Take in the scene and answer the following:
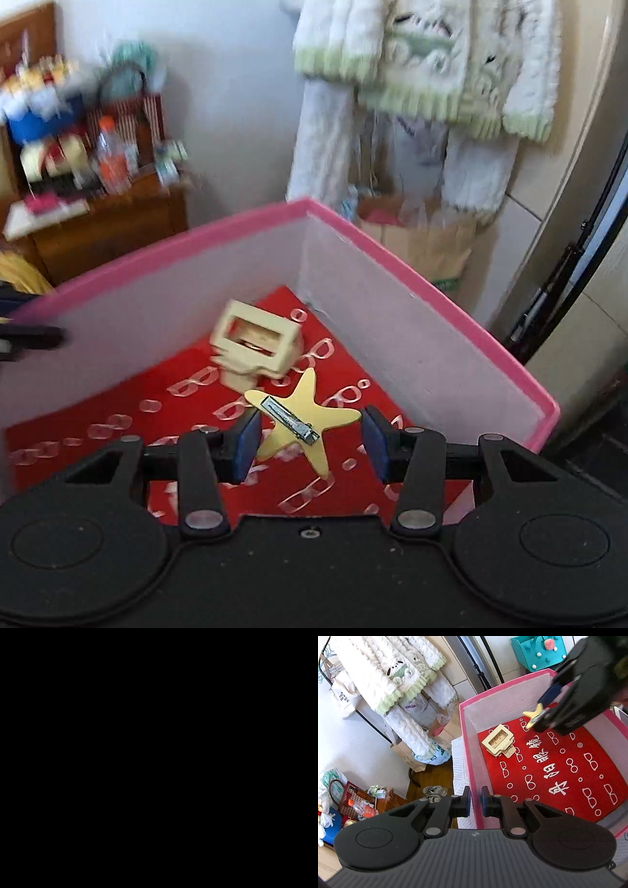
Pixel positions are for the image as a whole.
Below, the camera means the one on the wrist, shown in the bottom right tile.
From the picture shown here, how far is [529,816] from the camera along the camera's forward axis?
7.4 centimetres

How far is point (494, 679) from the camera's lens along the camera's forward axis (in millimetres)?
885

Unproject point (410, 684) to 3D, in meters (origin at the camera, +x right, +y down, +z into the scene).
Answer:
(-0.299, -0.332, 0.564)

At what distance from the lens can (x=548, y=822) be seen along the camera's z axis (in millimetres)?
60

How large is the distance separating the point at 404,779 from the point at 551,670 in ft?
4.418

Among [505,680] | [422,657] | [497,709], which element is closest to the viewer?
[497,709]

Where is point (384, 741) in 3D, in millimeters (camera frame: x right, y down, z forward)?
(-781, -125, 1074)

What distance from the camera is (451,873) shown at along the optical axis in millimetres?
36

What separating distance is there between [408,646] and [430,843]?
0.926 metres

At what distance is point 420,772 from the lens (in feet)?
4.609

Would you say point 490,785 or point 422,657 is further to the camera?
point 422,657

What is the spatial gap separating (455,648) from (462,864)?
1143 millimetres

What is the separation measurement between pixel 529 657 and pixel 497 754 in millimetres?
681

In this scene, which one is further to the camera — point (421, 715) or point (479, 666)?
point (421, 715)

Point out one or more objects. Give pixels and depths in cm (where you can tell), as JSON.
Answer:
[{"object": "pink box", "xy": [470, 752]}, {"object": "teal bag", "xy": [539, 651], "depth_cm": 57.4}, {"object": "star", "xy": [533, 713]}]

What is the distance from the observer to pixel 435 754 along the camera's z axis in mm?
1050

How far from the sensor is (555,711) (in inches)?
5.22

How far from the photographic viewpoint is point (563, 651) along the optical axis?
22.22 inches
